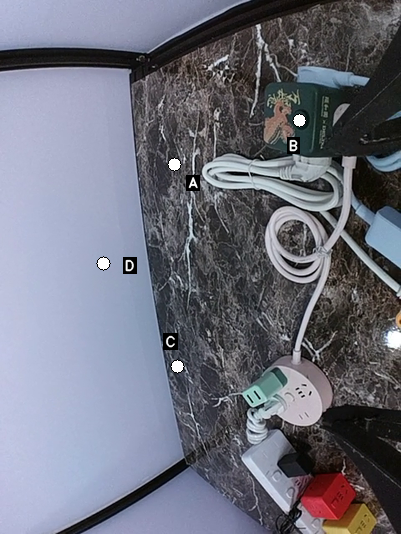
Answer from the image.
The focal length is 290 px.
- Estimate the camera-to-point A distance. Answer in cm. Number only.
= 42.0
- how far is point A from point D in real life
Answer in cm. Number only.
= 24.4
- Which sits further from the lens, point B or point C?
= point C
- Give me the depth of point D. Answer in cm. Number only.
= 54.1
